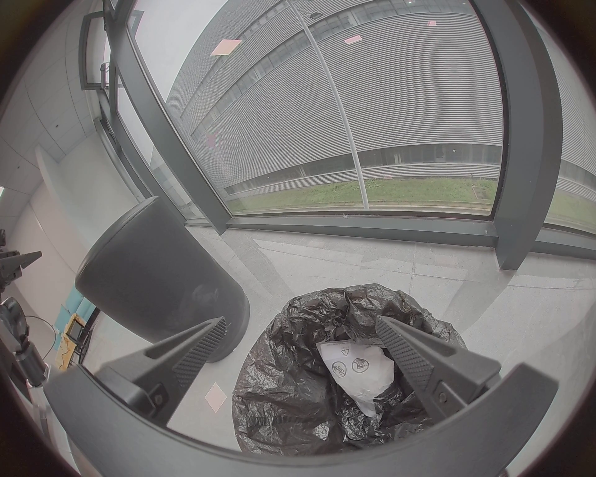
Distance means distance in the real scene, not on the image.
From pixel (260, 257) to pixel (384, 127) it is 65.0cm.
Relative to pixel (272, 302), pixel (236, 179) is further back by 26.1cm.
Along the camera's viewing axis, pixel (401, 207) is 46.6cm out.
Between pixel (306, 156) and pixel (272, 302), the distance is 49.1cm.
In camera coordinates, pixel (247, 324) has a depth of 45.5cm.
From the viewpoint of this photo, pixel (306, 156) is 50.2cm away.
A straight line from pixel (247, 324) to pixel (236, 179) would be 65.9cm long.
